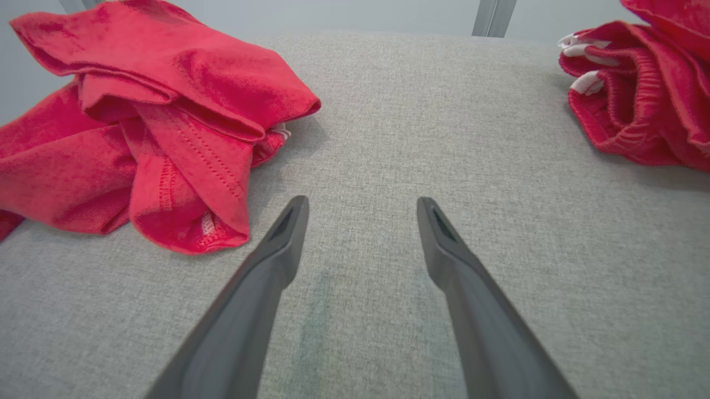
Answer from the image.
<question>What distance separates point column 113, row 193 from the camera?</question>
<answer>about 0.148 metres</answer>
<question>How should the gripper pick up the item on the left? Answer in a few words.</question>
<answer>Pinch a raised fold and lift</answer>
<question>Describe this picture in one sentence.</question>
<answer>An open two-fingered gripper points over a grey, fabric-like surface with a crumpled red cloth item on the left and a folded red one at the upper right.</answer>
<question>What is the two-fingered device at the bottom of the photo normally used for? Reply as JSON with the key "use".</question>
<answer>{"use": "gripping and picking up objects"}</answer>
